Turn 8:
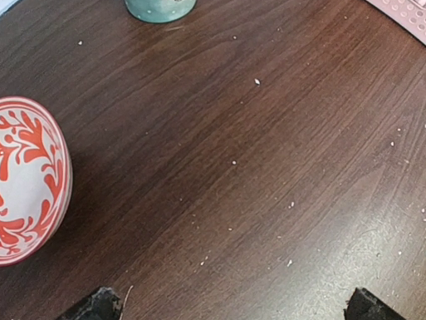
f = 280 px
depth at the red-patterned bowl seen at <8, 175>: 7.4 inches
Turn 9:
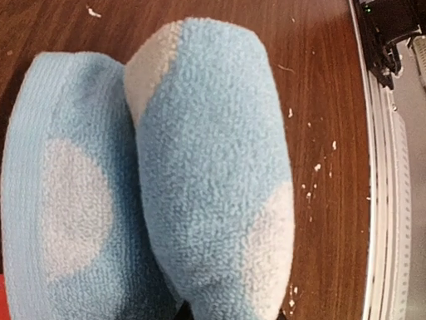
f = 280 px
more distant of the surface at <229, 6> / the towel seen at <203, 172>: the surface at <229, 6>
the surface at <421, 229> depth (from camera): 12.6 inches
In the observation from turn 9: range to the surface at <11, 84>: 3.2 inches
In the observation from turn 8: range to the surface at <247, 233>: 8.3 inches
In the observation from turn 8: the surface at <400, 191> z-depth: 9.1 inches
